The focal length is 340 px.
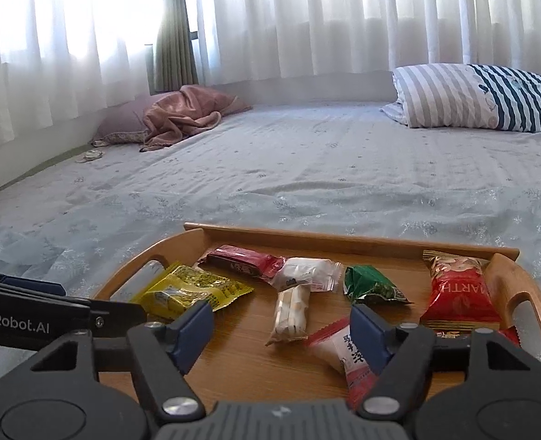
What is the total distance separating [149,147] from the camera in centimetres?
99.6

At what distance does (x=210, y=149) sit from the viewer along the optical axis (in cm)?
89.6

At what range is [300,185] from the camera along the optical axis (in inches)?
21.15

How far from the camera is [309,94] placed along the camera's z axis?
1.57 m

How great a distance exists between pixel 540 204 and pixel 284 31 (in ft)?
4.74

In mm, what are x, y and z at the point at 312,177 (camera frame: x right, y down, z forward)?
(72, -74, 597)

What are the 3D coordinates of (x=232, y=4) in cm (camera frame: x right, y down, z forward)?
(-20.0, -106.9, 146.9)

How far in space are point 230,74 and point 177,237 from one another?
4.886ft

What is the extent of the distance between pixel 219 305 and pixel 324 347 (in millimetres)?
97

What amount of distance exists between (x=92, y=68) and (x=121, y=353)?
4.624ft

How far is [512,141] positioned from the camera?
2.522 feet

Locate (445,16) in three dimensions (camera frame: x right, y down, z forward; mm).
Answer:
(759, -900, 1175)

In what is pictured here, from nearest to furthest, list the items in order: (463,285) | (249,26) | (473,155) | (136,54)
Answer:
(463,285), (473,155), (136,54), (249,26)

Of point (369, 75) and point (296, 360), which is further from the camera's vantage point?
point (369, 75)

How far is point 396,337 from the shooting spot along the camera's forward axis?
0.305ft

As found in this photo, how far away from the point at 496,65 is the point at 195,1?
4.876ft

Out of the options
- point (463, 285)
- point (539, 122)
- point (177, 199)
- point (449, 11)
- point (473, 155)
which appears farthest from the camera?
point (449, 11)

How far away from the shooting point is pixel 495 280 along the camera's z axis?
0.26 metres

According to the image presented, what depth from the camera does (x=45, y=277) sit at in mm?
324

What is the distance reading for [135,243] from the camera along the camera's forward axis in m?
0.42

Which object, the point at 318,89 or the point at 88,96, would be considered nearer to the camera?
the point at 88,96

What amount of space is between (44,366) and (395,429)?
0.08m

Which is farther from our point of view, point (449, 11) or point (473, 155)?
point (449, 11)
